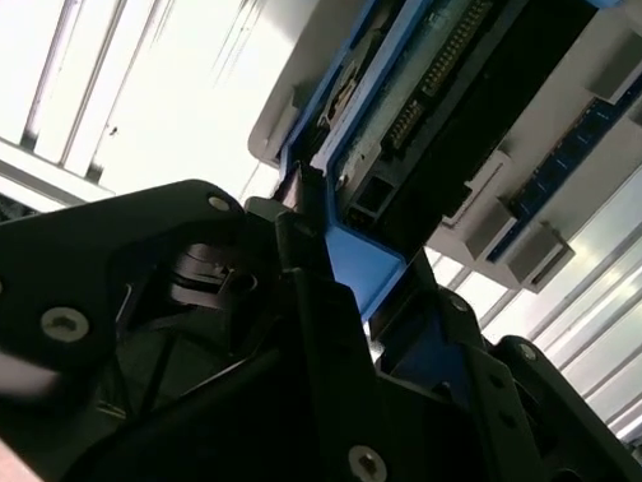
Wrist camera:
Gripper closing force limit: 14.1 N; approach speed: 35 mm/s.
Q1. Which is more close to camera, the spot at x=35, y=399 or the spot located at x=473, y=61?
A1. spot at x=35, y=399

Q2. In terms of distance from the camera, by what margin does the spot at x=147, y=351 exceed the spot at x=175, y=46 in cm? Leave out the unit.
A2. 103.4

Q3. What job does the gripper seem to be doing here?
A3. Handling a blue-framed electronic part

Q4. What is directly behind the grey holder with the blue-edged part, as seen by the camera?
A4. A shiny ridged metal surface

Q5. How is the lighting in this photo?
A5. It is uneven, with the metal background very bright and the gripper very dark.

Q6. Say the depth of the spot at x=401, y=117. Give it in cm. Leave out the unit.
A6. 11.8

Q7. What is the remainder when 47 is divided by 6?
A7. The remainder is 5, because 6 times 7 is 42 and 47 minus 42 is 5.

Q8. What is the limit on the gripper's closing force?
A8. 14.1 N

Q9. Give me the range from the camera to the spot at x=170, y=232. Give it in cm. Leave out the unit.
A9. 9.2

